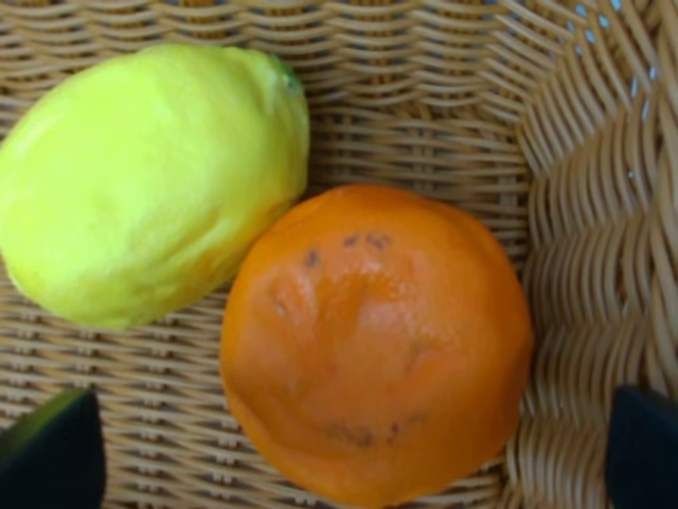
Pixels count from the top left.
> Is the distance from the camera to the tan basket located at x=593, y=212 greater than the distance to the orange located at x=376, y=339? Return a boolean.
true
